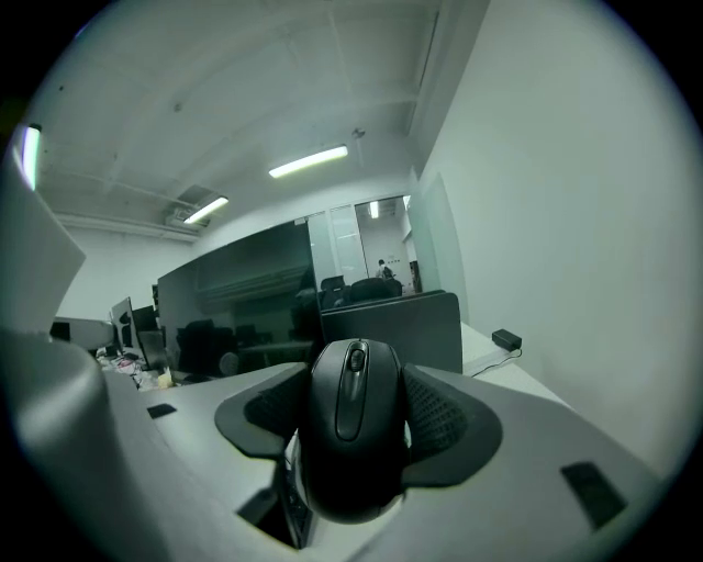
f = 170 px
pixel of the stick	not in frame
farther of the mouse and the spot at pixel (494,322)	spot at pixel (494,322)
